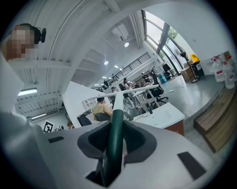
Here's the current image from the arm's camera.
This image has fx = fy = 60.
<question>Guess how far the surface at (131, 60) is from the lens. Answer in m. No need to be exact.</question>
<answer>about 5.8m</answer>
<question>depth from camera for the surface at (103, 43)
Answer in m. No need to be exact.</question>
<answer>about 3.9m</answer>
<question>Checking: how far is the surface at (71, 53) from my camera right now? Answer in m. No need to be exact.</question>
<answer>about 1.1m</answer>
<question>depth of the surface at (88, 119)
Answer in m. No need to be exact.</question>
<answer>about 2.0m</answer>
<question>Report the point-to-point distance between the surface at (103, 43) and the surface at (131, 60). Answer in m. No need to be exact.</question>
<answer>about 3.5m</answer>
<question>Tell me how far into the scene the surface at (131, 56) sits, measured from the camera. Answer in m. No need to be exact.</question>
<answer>about 5.7m</answer>
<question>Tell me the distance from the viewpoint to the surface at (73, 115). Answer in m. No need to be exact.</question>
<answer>about 2.1m</answer>
